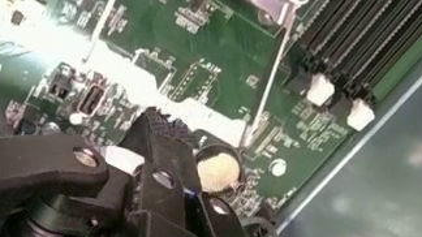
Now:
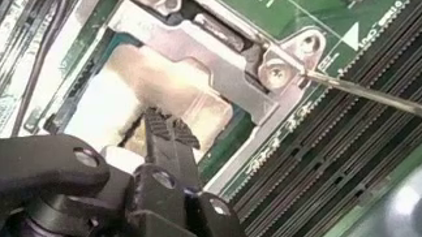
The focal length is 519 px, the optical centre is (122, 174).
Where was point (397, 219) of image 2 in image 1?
out of view
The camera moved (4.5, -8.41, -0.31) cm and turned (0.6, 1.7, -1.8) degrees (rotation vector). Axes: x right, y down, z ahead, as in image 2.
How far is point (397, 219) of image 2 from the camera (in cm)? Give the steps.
In image 1: out of view, so can't triangulate
Estimated depth: about 18.1 cm
